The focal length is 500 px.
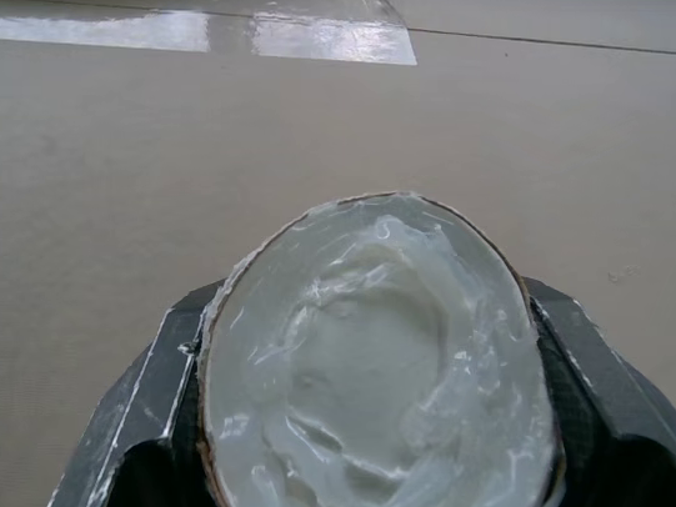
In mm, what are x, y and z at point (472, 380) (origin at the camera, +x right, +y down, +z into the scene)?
(19, 18, 73)

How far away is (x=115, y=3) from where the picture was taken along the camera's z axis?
0.224 m

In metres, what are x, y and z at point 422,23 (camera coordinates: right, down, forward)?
(0.041, -0.112, 0.236)

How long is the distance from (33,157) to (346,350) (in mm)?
135

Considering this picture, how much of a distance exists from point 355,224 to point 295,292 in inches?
0.60

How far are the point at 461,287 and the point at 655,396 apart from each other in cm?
2.8

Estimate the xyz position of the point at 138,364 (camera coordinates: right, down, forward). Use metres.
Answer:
(-0.029, 0.016, 0.070)

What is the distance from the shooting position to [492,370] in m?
0.073

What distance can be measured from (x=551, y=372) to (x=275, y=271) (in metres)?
0.044

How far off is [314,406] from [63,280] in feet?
0.287

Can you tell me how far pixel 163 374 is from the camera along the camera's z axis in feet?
0.223

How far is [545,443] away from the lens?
0.067 metres

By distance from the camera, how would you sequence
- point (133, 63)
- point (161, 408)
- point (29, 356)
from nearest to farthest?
point (161, 408) < point (29, 356) < point (133, 63)

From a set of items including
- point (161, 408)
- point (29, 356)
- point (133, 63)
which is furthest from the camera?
point (133, 63)

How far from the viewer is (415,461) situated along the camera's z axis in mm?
69

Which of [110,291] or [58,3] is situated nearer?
[110,291]

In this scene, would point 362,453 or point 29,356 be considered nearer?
point 362,453

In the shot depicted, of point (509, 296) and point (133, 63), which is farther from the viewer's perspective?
point (133, 63)

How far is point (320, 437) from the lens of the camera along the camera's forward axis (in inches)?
2.71

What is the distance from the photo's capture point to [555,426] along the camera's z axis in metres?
0.068

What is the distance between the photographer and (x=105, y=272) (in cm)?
12.7

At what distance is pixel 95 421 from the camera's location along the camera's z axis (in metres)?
0.061
